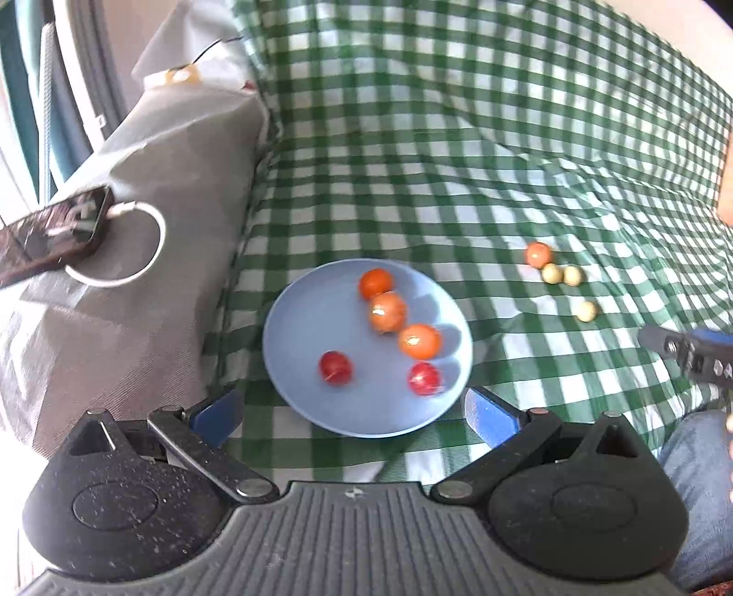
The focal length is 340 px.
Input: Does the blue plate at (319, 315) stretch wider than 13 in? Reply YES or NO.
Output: NO
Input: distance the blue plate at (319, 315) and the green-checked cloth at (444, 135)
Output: 16.6 in
